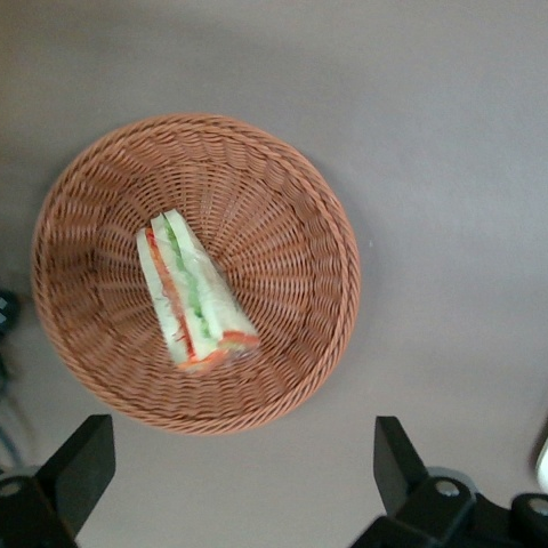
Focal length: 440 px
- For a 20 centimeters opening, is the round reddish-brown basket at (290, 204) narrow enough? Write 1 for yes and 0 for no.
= 0
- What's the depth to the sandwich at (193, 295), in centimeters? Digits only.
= 35.0
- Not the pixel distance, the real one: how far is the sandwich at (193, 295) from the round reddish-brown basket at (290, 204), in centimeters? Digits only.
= 12.9
